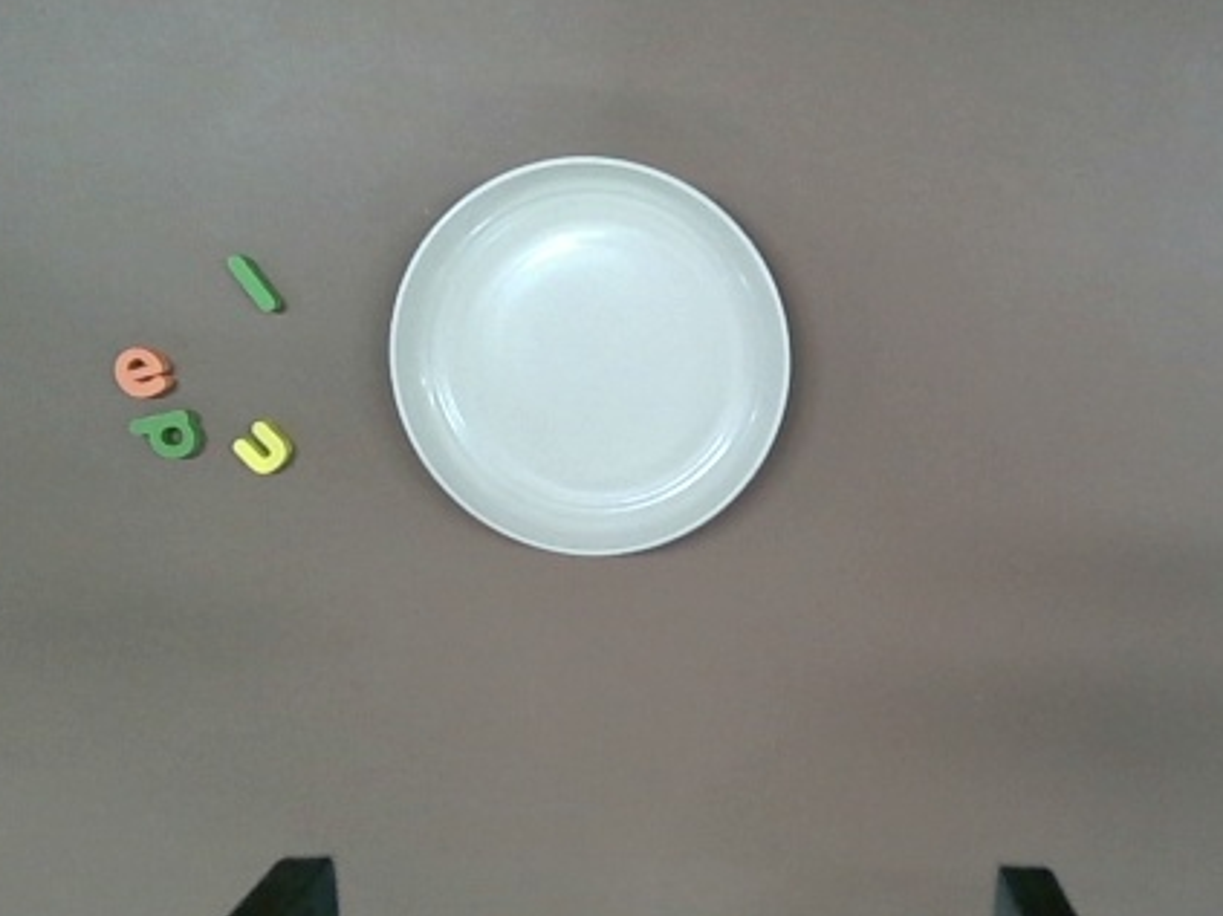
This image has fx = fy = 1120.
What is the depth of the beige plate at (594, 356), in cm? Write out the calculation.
Physical span ≈ 20.1 cm
Opposite edges: (388, 356), (793, 356)
Span in pixels = 793 − 388 = 405 px
Distance = focal length × physical span / span in pixels = 1120 × 20.1 / 405 = 55.6 cm
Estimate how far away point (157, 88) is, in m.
0.553
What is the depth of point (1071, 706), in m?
0.619
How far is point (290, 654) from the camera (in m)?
0.612
